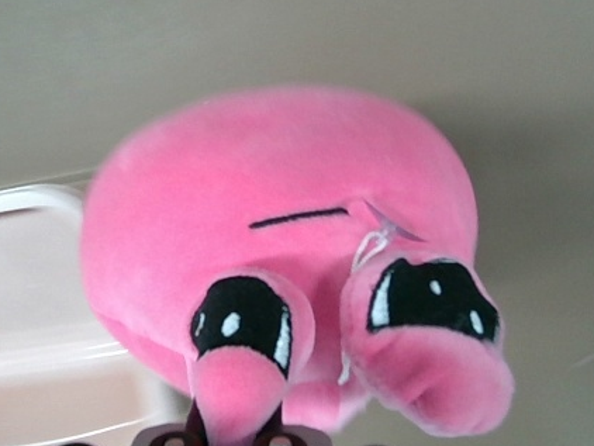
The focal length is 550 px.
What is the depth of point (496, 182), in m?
0.474
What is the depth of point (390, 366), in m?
0.195
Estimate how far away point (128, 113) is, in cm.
48.5
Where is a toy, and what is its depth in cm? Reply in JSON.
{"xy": [279, 244], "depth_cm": 21.0}
